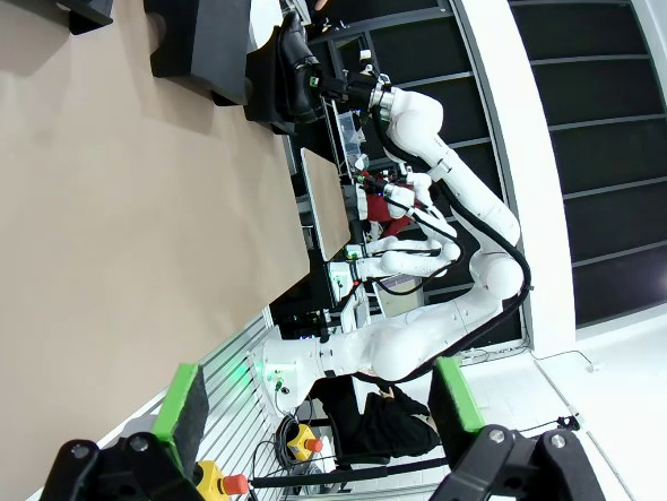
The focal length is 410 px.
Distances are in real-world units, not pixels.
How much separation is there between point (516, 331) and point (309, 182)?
3547mm

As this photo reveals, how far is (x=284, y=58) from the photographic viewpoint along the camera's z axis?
0.901m

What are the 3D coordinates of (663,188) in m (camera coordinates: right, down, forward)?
(4.034, -0.772, 3.817)

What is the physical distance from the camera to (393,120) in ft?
3.018

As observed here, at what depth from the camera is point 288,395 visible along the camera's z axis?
1029 mm

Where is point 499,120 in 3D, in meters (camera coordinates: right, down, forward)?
(1.825, -1.429, 4.113)

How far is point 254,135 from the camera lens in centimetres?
94.4

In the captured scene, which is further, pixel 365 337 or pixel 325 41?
pixel 325 41

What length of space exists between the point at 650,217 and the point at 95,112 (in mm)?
5412

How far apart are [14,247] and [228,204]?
0.475 meters

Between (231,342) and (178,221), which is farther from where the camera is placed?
(231,342)

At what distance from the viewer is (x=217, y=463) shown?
2.358 feet

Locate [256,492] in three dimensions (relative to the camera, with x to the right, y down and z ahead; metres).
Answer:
(-0.176, 0.559, 0.822)

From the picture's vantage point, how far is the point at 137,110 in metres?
0.467

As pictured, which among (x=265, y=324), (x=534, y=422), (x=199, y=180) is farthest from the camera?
(x=534, y=422)

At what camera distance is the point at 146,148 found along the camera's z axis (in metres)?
0.479

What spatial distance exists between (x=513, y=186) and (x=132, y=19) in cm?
435.2

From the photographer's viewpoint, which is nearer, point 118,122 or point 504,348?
point 118,122

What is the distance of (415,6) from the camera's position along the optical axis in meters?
4.253

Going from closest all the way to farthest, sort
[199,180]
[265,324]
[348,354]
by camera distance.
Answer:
[199,180], [348,354], [265,324]

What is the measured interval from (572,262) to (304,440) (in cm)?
422.8

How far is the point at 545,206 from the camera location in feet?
13.514

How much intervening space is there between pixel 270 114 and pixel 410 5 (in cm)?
440.2
